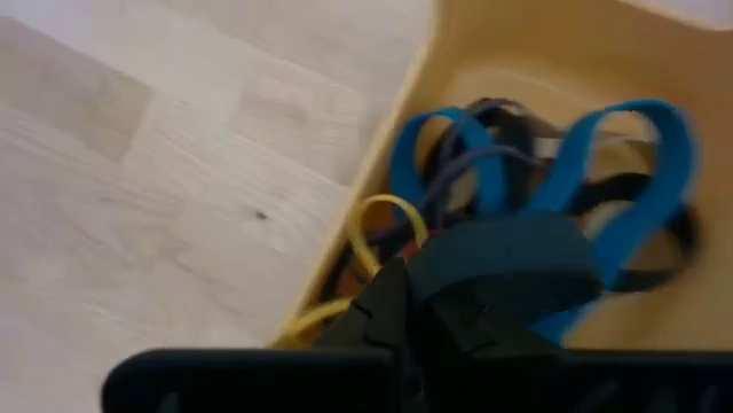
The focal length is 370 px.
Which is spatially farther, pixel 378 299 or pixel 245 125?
pixel 245 125

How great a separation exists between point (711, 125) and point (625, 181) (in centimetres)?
3.8

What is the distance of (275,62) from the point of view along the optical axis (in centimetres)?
19.6

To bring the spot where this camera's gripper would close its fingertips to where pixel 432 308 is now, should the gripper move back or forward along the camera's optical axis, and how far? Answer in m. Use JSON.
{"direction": "back", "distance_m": 0.032}

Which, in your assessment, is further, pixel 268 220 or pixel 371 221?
pixel 268 220

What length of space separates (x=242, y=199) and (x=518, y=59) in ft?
0.499

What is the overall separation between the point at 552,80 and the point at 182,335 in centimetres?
22.6

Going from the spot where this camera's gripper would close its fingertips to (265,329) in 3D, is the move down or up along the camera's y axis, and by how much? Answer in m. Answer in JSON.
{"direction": "down", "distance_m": 0.044}

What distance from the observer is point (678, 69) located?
0.136m

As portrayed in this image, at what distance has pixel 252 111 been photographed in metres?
0.197

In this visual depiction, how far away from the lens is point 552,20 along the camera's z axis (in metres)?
0.143

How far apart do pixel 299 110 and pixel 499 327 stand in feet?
0.518

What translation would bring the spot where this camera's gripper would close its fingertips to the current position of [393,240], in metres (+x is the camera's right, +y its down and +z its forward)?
(-0.001, -0.006, 0.037)

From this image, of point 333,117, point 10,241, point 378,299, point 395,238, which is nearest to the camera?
point 378,299

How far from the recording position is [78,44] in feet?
0.709

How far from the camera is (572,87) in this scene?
0.552 ft

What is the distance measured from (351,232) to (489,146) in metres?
0.061

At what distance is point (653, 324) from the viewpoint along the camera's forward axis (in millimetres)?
150

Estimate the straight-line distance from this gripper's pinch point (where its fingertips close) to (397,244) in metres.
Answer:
0.038

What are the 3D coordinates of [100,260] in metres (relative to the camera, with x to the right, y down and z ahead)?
(-0.152, 0.030, 0.207)

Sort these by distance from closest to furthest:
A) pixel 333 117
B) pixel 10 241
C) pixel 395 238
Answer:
pixel 395 238, pixel 333 117, pixel 10 241

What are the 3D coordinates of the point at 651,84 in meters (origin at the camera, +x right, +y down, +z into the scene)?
(0.115, -0.050, 0.149)

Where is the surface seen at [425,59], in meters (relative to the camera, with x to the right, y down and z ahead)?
(0.020, -0.053, 0.132)

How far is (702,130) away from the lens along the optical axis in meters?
0.147

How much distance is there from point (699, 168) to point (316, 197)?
0.167m

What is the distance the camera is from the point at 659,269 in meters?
0.153

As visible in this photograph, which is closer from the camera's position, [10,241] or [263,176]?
[263,176]
